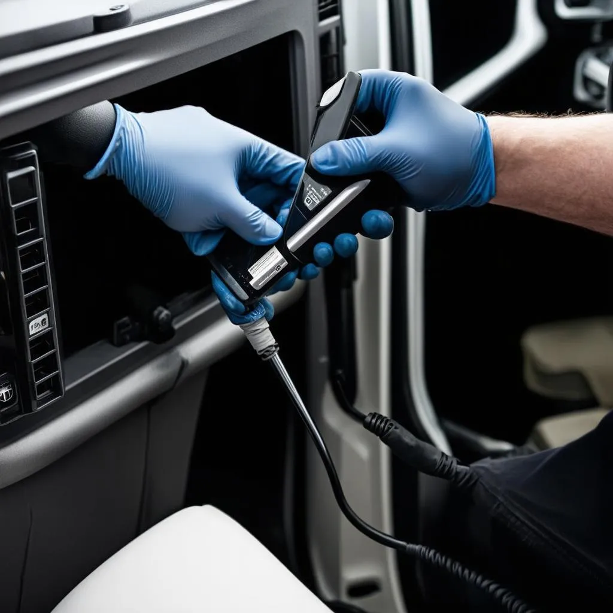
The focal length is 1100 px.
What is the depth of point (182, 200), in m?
0.84
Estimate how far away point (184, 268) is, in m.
0.95
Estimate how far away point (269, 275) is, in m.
0.85
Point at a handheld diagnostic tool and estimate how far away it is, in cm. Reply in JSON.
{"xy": [310, 206], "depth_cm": 83.9}
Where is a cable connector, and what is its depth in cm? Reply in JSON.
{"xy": [417, 451], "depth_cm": 91.1}
